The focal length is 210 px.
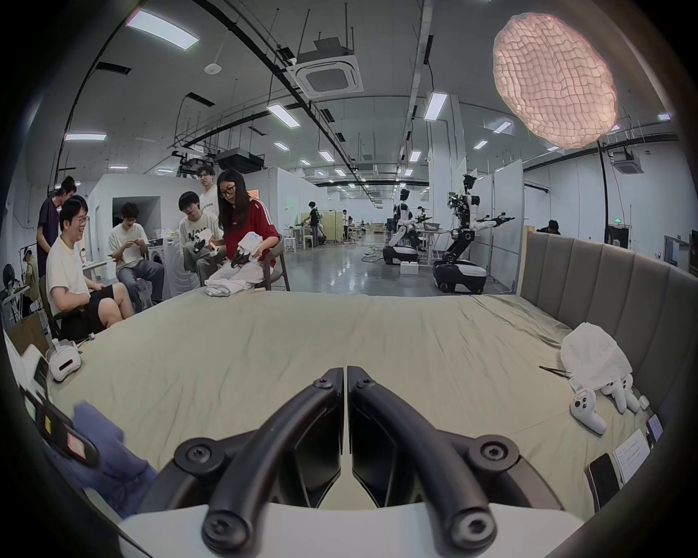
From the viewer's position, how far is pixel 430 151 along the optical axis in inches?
199.57

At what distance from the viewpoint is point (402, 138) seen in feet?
19.65

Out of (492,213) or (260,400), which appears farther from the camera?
(492,213)

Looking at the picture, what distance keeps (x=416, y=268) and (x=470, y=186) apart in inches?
62.41

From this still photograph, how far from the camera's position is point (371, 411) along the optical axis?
69 mm

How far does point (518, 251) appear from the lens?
2.02 m

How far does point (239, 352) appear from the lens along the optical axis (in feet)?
1.69

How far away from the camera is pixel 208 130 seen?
4860 mm

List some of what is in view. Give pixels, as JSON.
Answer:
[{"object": "white cloth", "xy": [589, 355]}, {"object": "grey headboard", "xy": [604, 272]}, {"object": "shirt", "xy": [109, 452]}, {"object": "headset", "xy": [61, 358]}]

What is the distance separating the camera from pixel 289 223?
22.045ft

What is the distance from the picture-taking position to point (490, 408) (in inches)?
11.90

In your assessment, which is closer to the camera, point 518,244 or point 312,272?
point 518,244

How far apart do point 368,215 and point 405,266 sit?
14.686 ft

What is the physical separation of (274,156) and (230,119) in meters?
2.38

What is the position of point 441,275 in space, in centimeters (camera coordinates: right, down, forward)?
(116.1, -5.7, 242.7)

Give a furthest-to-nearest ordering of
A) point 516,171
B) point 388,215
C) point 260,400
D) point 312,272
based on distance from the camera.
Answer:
point 388,215 > point 312,272 > point 516,171 > point 260,400

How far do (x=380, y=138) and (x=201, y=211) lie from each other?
7174 mm

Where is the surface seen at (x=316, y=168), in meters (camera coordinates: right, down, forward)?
(-1.290, -4.437, 7.382)
